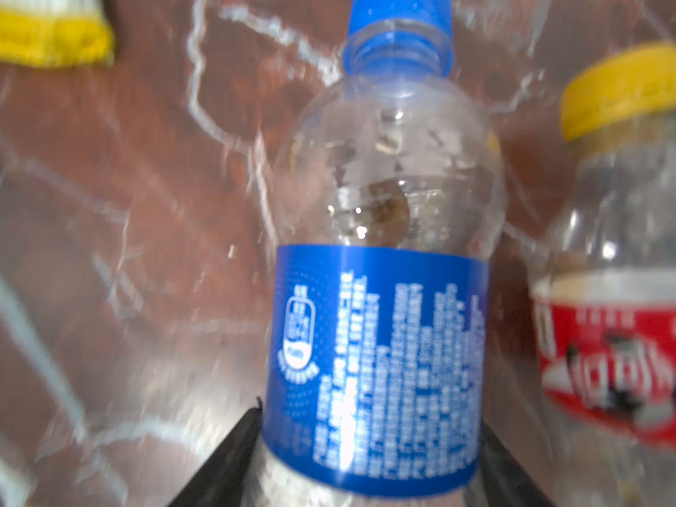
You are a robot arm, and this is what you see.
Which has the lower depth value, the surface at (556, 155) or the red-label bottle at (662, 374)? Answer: red-label bottle at (662, 374)
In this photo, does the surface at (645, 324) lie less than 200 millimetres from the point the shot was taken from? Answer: Yes.
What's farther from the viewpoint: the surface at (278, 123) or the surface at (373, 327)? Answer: surface at (278, 123)
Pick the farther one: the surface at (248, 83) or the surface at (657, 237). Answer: surface at (248, 83)
